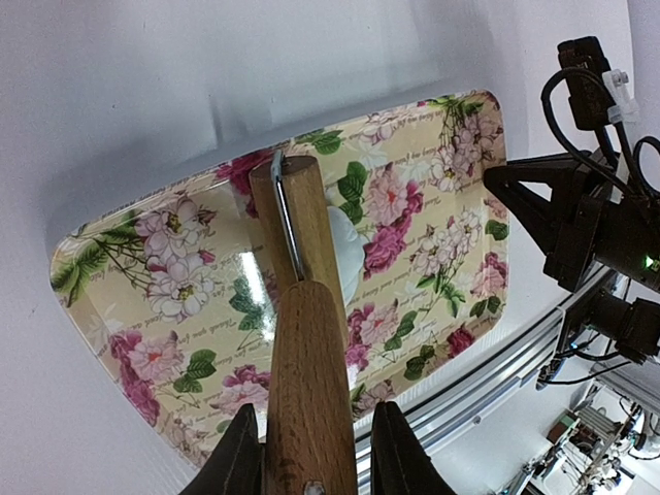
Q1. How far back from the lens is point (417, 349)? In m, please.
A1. 0.272m.

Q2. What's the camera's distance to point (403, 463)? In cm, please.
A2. 6.1cm.

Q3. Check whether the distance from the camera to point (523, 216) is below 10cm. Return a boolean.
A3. False

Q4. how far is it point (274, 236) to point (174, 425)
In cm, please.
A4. 15.7cm.

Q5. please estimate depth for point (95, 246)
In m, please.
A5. 0.149m.

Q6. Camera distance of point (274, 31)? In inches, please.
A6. 6.2in.

